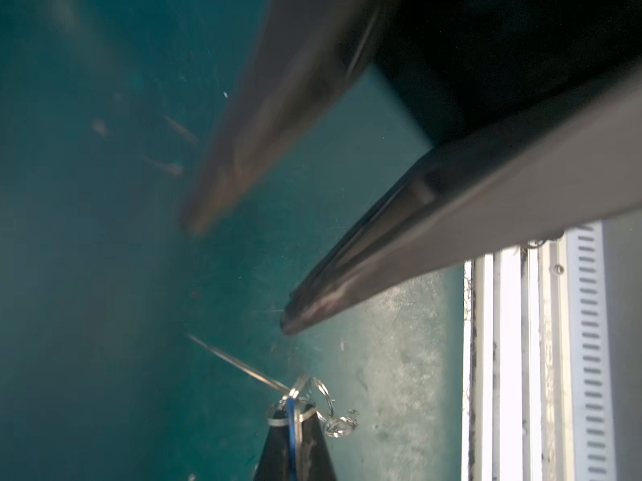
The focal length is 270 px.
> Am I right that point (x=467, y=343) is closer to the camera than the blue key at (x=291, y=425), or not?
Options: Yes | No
No
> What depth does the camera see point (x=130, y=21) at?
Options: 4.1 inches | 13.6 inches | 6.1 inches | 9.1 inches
13.6 inches
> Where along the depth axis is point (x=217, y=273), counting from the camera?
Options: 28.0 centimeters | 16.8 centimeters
28.0 centimeters
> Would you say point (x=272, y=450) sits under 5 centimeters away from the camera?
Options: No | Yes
No
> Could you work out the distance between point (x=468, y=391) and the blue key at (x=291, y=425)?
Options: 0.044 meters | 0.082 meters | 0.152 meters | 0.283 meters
0.283 meters
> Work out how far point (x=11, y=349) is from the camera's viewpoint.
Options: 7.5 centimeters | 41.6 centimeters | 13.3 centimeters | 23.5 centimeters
23.5 centimeters
